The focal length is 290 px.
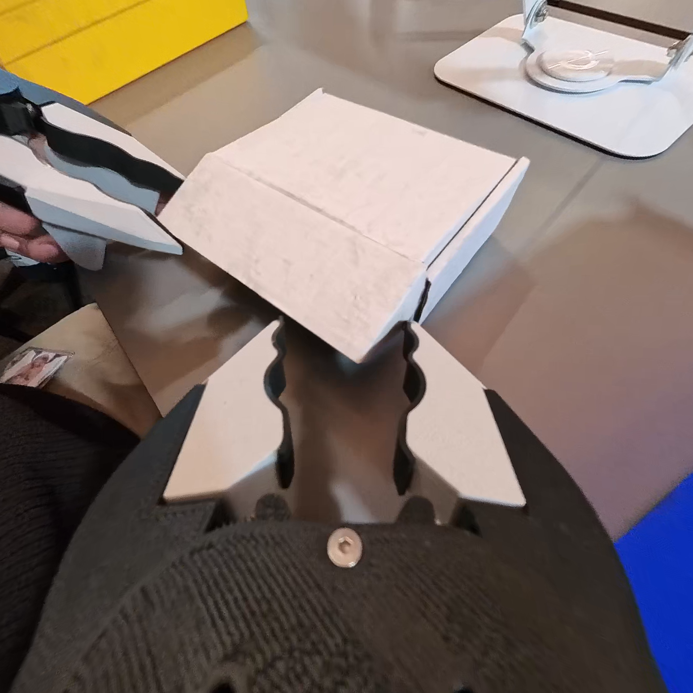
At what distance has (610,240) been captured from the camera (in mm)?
201

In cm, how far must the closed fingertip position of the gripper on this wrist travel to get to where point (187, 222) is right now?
10.8

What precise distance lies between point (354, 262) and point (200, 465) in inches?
4.06

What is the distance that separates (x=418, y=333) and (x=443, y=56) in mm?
379

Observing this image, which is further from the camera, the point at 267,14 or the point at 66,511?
the point at 267,14

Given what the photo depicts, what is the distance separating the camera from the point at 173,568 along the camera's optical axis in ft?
0.15

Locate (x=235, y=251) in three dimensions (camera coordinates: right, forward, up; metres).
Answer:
(-0.059, 0.153, 0.050)

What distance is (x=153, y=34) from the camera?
0.33 m

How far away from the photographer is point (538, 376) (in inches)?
6.57

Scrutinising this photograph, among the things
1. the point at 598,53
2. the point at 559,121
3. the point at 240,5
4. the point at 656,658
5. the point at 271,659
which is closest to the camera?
the point at 271,659

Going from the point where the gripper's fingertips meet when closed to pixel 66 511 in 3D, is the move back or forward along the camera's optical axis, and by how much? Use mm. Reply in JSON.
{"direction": "forward", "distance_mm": 34}

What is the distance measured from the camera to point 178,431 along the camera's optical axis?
0.07m

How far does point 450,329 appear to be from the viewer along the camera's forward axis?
7.24 inches

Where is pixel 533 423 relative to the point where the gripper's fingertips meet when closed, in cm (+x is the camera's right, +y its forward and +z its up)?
(10.1, 0.4, -5.6)

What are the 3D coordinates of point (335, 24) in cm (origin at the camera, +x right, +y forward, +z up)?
(-1.4, 37.1, 41.2)

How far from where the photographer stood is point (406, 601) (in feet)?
0.14

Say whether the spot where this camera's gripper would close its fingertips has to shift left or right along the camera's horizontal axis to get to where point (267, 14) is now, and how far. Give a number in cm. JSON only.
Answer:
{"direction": "left", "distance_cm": 10.9}

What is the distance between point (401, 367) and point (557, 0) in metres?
0.51

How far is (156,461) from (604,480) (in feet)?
0.63

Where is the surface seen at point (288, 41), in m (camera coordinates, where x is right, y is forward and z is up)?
(-0.072, 0.362, 0.380)

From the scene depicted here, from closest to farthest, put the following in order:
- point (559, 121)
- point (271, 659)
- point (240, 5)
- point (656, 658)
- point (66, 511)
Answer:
1. point (271, 659)
2. point (656, 658)
3. point (66, 511)
4. point (559, 121)
5. point (240, 5)

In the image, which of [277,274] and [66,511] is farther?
[66,511]

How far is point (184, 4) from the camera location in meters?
0.34

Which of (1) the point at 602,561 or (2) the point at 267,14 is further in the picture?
(2) the point at 267,14

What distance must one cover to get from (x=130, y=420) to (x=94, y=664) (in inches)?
11.19

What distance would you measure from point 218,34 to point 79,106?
1.072 ft

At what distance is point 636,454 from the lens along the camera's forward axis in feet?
0.48
